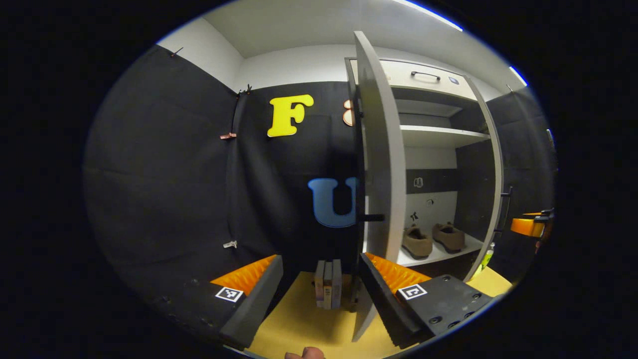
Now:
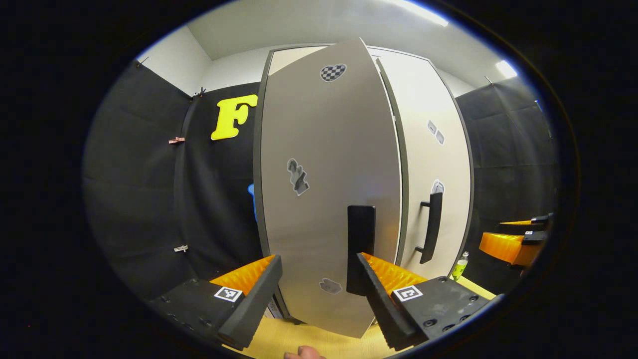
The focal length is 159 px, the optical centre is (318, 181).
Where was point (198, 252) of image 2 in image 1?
[247, 248]
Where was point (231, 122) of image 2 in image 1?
[288, 120]
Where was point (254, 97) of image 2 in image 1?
[308, 97]
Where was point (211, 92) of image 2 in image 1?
[259, 90]
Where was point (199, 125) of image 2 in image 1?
[251, 122]
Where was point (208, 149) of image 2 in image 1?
[264, 146]
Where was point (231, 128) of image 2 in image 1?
[288, 126]
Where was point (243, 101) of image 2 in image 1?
[298, 101]
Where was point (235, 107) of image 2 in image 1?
[290, 106]
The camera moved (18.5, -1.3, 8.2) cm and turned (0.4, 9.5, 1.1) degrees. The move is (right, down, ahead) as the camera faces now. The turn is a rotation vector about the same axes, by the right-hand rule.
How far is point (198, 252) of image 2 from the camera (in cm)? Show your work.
Match in image 1: (247, 248)
Lens distortion: too large to triangulate
Depth ≈ 70.4 cm
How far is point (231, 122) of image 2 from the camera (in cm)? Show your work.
Match in image 1: (288, 120)
Lens distortion: too large to triangulate
Depth ≈ 84.2 cm
